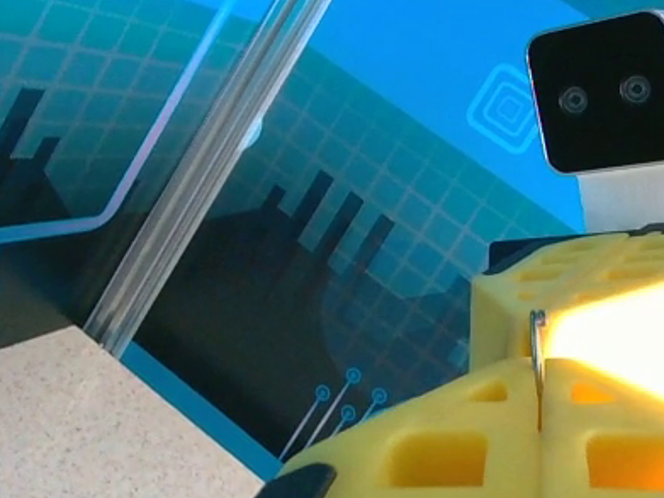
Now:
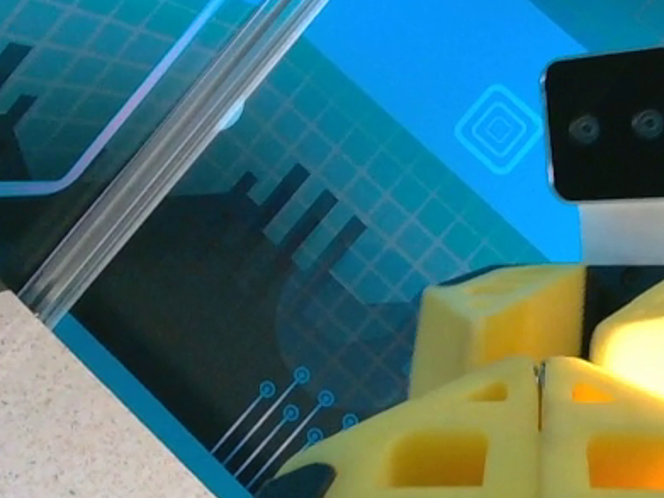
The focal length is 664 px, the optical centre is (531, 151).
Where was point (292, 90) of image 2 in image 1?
[306, 100]
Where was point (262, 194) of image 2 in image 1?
[292, 205]
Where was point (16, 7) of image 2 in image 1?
[20, 53]
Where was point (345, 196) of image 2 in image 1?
[370, 196]
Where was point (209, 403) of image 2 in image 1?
[271, 412]
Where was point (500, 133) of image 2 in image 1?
[511, 112]
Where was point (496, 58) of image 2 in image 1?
[497, 38]
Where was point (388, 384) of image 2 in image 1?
[436, 376]
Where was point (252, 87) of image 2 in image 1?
[267, 103]
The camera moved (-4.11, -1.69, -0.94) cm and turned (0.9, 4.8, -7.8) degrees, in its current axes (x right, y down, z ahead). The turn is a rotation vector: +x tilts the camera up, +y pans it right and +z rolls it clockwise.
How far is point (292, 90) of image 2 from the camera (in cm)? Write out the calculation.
In image 1: (306, 100)
Lens distortion: small
Without the rotation = (306, 100) rotated by (-0.9, -4.8, 7.8) degrees = (251, 74)
Disparity in x = 251 - 292 = -41 px
Pixels from centre = 251 - 531 = -280 px
Depth = (focal length · move right - pixels from centre · move ahead) / disparity = (664 · (-4.11) - (-280) · (-0.94)) / (-41) = (-2729.04 - 263.2) / (-41) = -2992.24 / (-41) = 73.0 cm
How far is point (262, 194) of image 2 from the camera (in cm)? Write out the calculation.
In image 1: (292, 205)
Lens distortion: small
Without the rotation = (292, 205) rotated by (-0.9, -4.8, 7.8) degrees = (221, 180)
Disparity in x = 221 - 262 = -41 px
Pixels from centre = 221 - 531 = -310 px
Depth = (focal length · move right - pixels from centre · move ahead) / disparity = (664 · (-4.11) - (-310) · (-0.94)) / (-41) = (-2729.04 - 291.4) / (-41) = -3020.44 / (-41) = 73.7 cm
